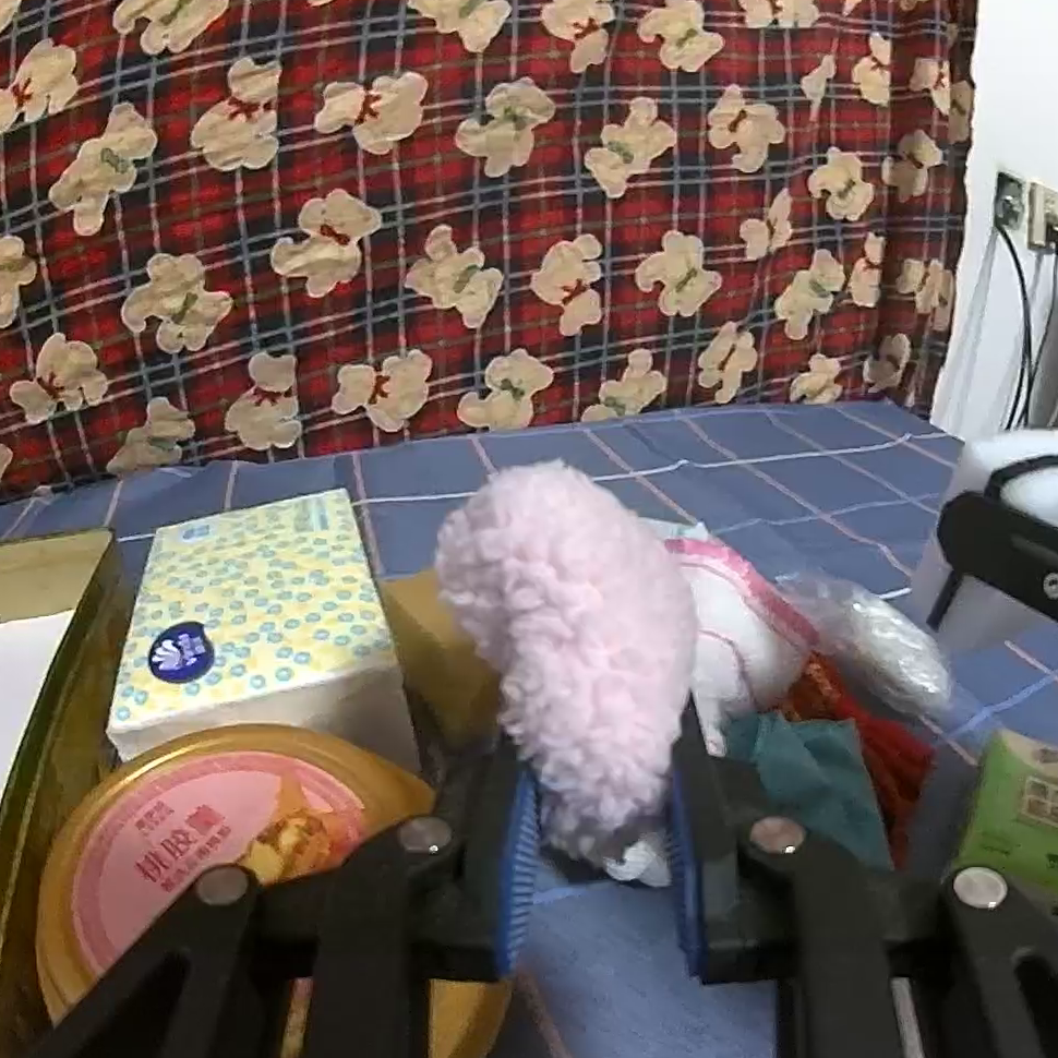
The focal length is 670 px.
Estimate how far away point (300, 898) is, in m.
0.068
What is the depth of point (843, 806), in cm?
17.0
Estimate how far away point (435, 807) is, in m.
0.086
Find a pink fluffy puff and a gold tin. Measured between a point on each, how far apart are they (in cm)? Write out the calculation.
Pink fluffy puff: pixel (563, 588), depth ≈ 10.0 cm
Gold tin: pixel (466, 1017), depth ≈ 10.1 cm
Offset across the image ≈ 8.6 cm
Depth offset = 10.1 − 10.0 = 0.1 cm
Straight-line distance = √(offset across the image² + depth offset²) = √(8.6² + 0.1²) = 8.6 cm
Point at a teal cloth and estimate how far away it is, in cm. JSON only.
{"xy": [812, 771], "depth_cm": 17.1}
